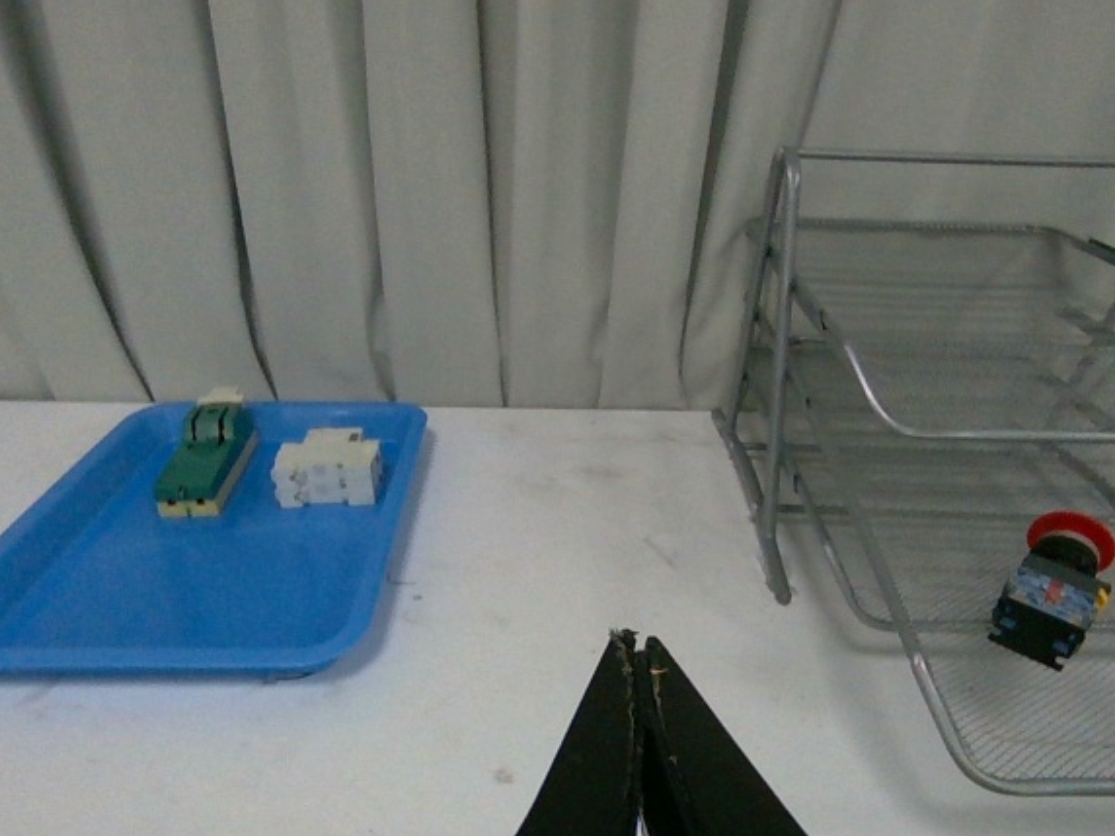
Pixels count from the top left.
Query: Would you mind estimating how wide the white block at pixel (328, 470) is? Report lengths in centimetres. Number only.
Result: 8.1
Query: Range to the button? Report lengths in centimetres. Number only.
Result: 34.2
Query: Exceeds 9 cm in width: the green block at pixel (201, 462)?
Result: no
